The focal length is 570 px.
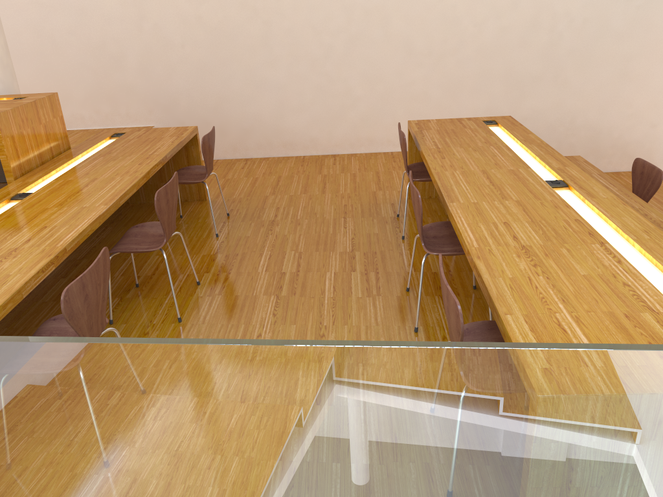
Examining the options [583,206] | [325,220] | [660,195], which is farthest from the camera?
[660,195]

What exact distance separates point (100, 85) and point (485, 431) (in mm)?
5396

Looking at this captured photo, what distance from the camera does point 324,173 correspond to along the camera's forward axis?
5.25m

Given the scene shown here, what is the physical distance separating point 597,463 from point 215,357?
3.11ft

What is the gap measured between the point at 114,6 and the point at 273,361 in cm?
506

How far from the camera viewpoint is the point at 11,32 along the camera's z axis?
5.43 metres

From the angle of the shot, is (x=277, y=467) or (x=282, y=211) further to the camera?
(x=282, y=211)

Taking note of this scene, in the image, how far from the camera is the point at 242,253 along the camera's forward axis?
3.70 metres

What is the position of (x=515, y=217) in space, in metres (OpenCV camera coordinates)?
(0.77, -0.13, 2.41)

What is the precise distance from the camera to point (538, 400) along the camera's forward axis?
4.33 feet

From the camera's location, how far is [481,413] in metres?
1.35

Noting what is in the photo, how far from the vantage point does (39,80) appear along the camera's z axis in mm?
5614

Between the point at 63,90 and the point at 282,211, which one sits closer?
the point at 282,211

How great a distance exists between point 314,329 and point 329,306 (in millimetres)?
229

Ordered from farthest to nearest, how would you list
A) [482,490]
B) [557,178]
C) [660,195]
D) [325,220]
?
1. [660,195]
2. [325,220]
3. [557,178]
4. [482,490]

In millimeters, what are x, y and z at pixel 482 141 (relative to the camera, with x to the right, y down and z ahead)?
(945, -672, 3603)

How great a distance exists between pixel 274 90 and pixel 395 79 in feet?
3.84

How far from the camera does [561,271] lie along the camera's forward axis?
1.95m

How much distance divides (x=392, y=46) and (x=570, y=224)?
3.60 metres

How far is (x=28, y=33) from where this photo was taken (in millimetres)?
5436

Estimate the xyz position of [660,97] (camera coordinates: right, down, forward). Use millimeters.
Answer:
(3170, -1459, 5540)

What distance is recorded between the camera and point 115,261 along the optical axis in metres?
3.70

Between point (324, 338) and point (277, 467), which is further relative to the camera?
point (324, 338)
